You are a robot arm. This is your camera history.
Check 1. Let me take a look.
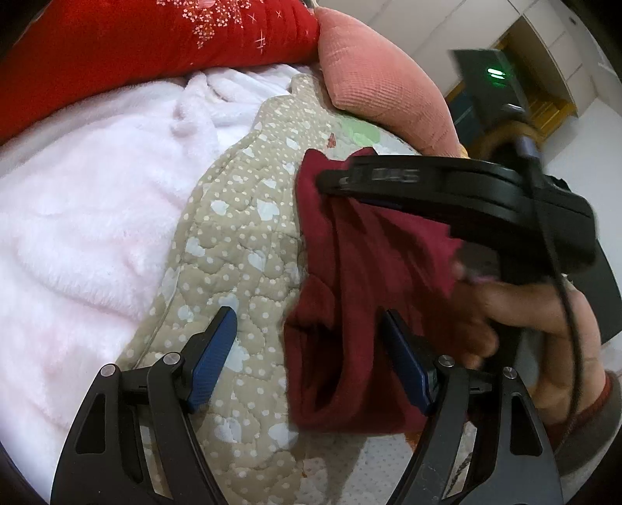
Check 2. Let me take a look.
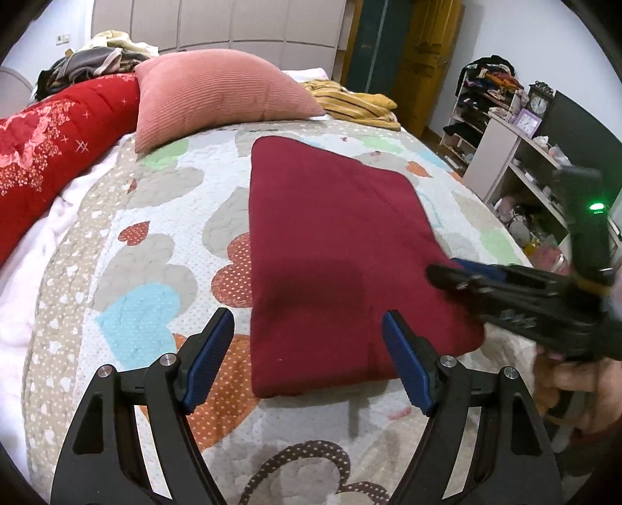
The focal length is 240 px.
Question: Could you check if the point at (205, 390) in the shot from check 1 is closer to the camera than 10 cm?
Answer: Yes.

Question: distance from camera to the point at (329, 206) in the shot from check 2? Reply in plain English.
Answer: From the lens, the point at (329, 206) in the shot from check 2 is about 20 cm away.

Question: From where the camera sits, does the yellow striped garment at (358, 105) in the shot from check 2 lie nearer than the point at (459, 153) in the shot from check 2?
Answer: Yes.

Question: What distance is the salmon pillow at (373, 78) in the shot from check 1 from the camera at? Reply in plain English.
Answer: The camera sees the salmon pillow at (373, 78) in the shot from check 1 at a depth of 29 cm.

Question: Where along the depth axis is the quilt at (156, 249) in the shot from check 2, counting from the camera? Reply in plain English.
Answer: Relative to the camera, the quilt at (156, 249) in the shot from check 2 sits at a depth of 22 cm.

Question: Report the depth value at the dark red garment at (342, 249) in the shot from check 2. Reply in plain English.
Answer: In camera coordinates, the dark red garment at (342, 249) in the shot from check 2 has a depth of 18 cm.

